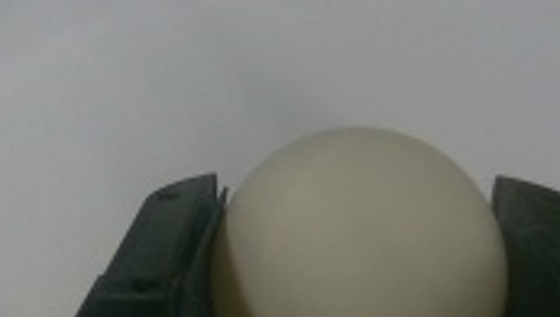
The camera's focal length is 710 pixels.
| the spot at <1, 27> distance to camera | 30.4 centimeters |
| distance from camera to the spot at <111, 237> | 26.9 centimeters |
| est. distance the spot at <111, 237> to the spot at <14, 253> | 3.6 centimeters |
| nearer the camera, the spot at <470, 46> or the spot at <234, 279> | The spot at <234, 279> |
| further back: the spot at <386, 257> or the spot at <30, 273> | The spot at <30, 273> |
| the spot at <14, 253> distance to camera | 26.1 centimeters |
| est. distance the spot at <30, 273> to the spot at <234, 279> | 19.2 centimeters |
